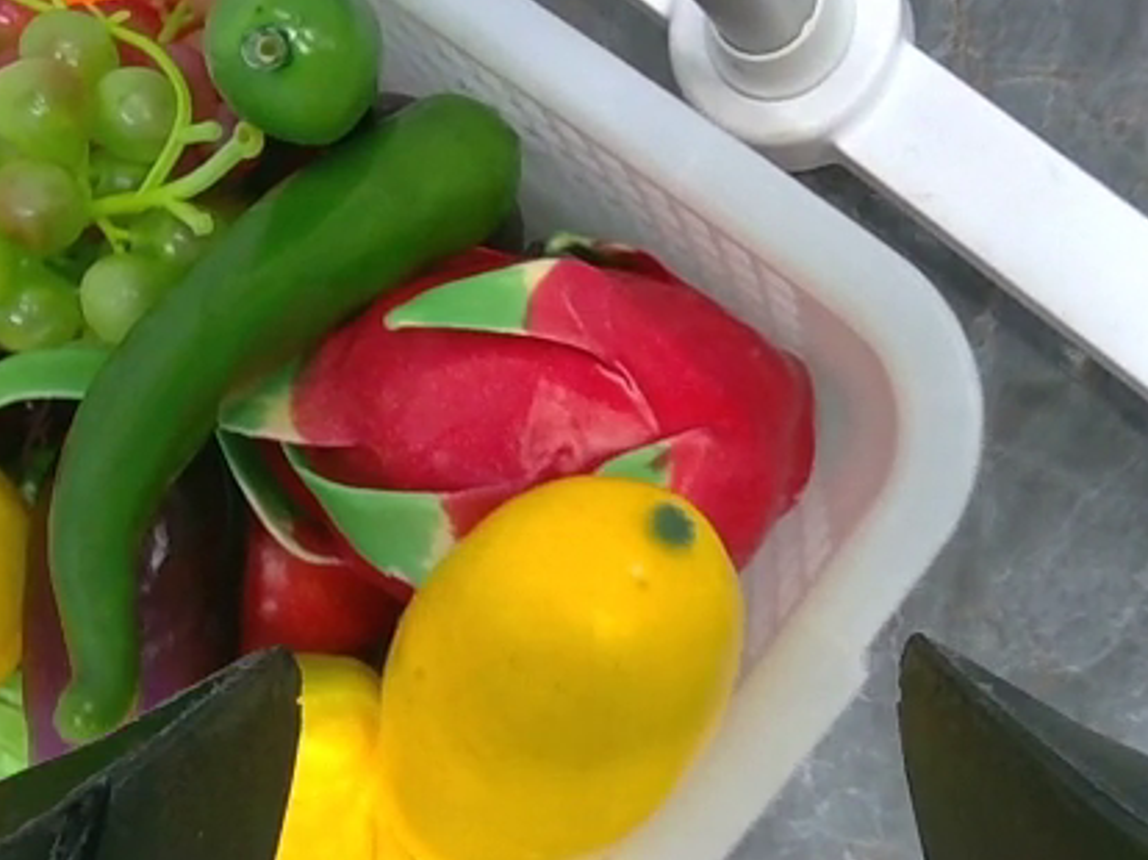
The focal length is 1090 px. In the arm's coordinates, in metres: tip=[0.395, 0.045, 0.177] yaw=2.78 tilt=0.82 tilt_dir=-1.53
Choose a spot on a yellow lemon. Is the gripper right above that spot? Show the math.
Yellow lemon: pixel (553, 728)
Going straight down, the gripper lands at: (615, 661)
Error right in the image ≈ -0.009 m
Error up in the image ≈ -0.010 m
Image right, in the arm's axes = (cos(yaw), sin(yaw)) = (cos(2.78), sin(2.78)) = (-0.935, 0.354)
Image up, in the arm's axes = (-sin(yaw), cos(yaw)) = (-0.354, -0.935)
Move = error right × image right + error up × image up = -0.009 × (-0.935, 0.354) + (-0.010) × (-0.354, -0.935) = (0.012, 0.006) m
New position = tip + move = (0.395, 0.045) + (0.012, 0.006) = (0.407, 0.051) m
Distance to move = √(0.012² + 0.006²) = 0.013 m
Lined up (within 0.02 m)? 0.013 < 0.02, so yes
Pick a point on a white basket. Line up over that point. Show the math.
White basket: pixel (872, 423)
Going straight down, the gripper lands at: (615, 661)
Error right in the image ≈ 0.023 m
Error up in the image ≈ 0.032 m
Image right, in the arm's axes = (cos(yaw), sin(yaw)) = (cos(2.78), sin(2.78)) = (-0.935, 0.354)
Image up, in the arm's axes = (-sin(yaw), cos(yaw)) = (-0.354, -0.935)
Move = error right × image right + error up × image up = 0.023 × (-0.935, 0.354) + 0.032 × (-0.354, -0.935) = (-0.033, -0.022) m
New position = tip + move = (0.395, 0.045) + (-0.033, -0.022) = (0.362, 0.023) m
Distance to move = √((-0.033)² + (-0.022)²) = 0.040 m
Already lined up (within 0.02 m)? 0.040 ≥ 0.02, so no
